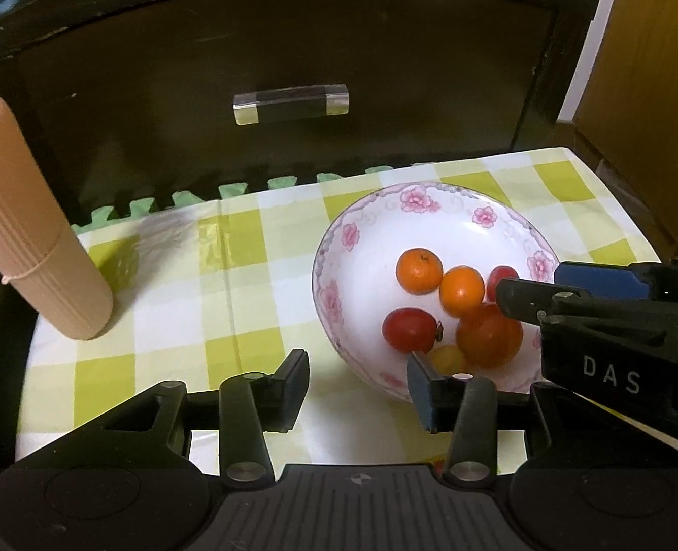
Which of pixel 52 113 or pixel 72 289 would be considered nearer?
pixel 72 289

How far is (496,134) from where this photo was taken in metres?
0.336

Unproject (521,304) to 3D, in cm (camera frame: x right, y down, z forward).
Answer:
(8.1, 1.3, 15.4)

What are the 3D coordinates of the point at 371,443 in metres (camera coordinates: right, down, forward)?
(0.019, 0.102, 0.214)

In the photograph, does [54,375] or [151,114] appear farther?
[151,114]

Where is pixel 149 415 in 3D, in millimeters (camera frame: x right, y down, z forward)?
(-48, 35, 83)

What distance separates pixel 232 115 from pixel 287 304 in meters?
0.157

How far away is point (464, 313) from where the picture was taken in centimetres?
23.8

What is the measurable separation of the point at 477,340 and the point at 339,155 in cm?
20.5

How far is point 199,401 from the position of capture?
0.094 m

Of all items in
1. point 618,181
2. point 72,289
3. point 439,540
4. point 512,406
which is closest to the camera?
point 439,540

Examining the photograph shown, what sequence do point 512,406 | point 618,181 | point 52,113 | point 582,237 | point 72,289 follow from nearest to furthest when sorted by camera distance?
point 512,406
point 72,289
point 52,113
point 582,237
point 618,181

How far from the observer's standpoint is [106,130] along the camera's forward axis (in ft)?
0.842

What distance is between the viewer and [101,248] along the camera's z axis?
0.289 m

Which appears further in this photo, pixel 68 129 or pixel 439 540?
pixel 68 129

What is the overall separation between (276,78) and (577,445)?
290mm

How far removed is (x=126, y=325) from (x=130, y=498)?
238mm

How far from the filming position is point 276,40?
0.234m

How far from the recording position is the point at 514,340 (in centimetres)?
21.0

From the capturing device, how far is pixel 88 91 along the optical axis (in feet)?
0.735

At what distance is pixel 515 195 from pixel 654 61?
1.979 ft

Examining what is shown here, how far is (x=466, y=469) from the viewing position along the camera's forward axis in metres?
0.060

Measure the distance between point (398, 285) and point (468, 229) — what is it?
7.9cm
